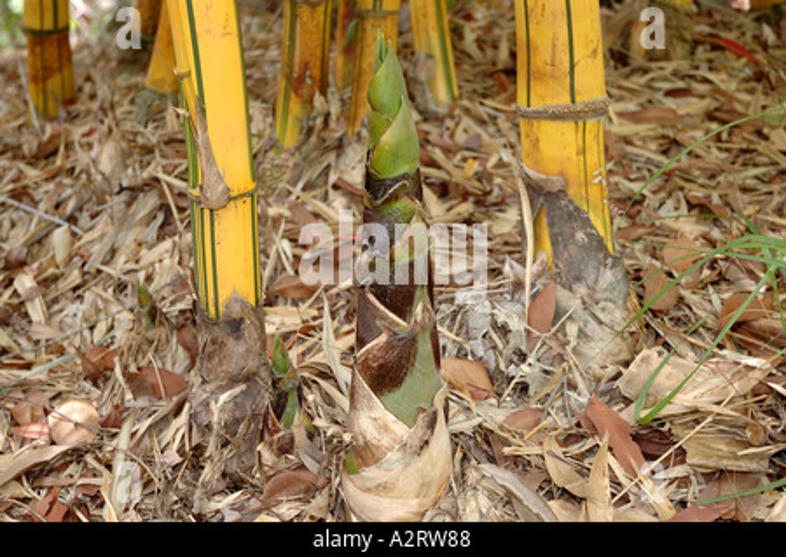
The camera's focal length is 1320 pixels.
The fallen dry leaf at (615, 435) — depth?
1126 millimetres.
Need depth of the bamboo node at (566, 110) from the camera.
1148 millimetres.
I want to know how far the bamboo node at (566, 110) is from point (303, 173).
442 millimetres.
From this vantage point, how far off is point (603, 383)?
1188 millimetres.
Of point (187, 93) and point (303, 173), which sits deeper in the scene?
Point (303, 173).
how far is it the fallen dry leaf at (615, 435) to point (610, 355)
95 millimetres.
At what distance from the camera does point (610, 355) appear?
1195 millimetres.
